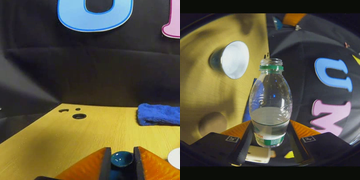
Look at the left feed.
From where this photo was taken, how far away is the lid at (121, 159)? The lid at (121, 159) sits about 12.0 cm away.
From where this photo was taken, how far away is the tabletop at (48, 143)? The tabletop at (48, 143) sits about 35.7 cm away.
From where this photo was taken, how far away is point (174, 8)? Point (174, 8) sits about 35.7 cm away.
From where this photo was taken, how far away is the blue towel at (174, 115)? The blue towel at (174, 115) sits about 44.8 cm away.
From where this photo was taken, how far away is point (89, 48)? Point (89, 48) sits about 50.2 cm away.
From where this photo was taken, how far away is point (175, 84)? Point (175, 84) sits about 48.4 cm away.
